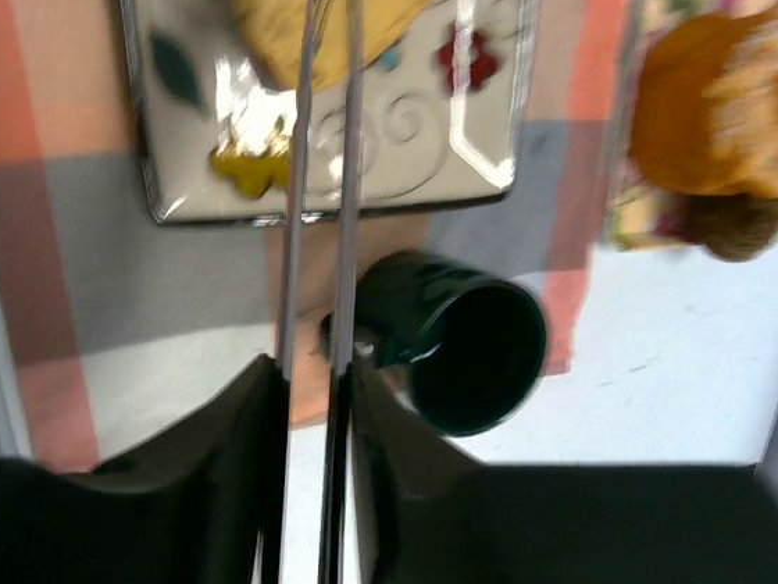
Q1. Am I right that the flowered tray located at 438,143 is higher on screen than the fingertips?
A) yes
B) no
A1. A) yes

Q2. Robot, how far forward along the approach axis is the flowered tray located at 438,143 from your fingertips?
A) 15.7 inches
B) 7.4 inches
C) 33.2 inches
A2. B) 7.4 inches

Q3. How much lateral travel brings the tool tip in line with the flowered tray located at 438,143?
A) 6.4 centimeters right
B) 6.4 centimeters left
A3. A) 6.4 centimeters right

